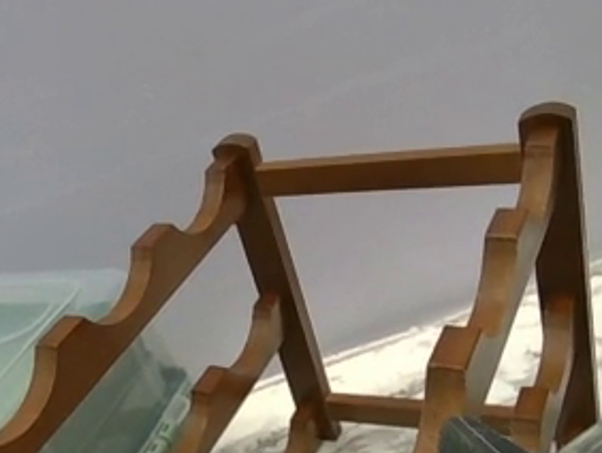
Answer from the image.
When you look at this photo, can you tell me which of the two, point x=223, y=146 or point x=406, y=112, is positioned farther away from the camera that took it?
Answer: point x=406, y=112
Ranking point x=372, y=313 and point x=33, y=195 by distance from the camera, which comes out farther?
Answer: point x=372, y=313
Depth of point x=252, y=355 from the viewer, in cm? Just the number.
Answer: 58.3
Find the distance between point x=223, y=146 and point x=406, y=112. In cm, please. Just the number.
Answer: 22.0
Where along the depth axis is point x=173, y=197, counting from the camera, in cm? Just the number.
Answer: 70.6
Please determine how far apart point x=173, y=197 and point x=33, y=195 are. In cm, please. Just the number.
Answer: 11.5
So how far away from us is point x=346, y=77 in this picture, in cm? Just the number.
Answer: 70.8
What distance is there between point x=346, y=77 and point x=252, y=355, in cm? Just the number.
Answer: 25.4
